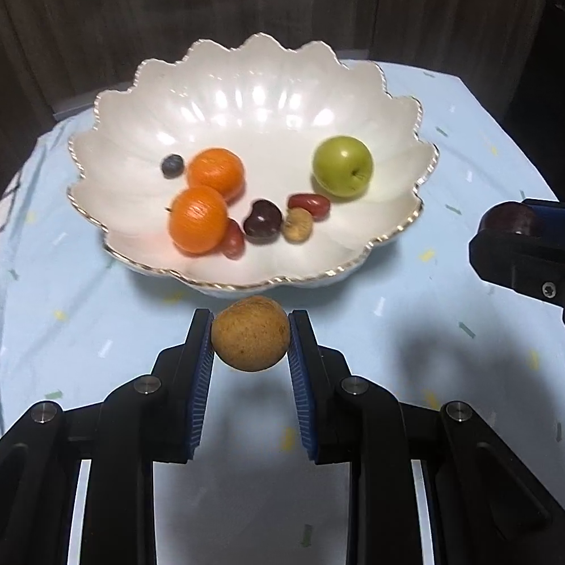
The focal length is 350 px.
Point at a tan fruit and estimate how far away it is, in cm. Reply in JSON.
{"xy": [249, 333], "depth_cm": 10.2}
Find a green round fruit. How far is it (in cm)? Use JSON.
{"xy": [344, 162], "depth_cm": 24.8}
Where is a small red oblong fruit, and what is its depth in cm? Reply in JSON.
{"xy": [315, 203], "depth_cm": 25.6}
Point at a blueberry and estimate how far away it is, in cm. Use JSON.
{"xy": [173, 164], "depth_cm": 29.3}
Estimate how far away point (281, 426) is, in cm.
18.5
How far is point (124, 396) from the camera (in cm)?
7.2
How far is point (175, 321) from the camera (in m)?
0.23
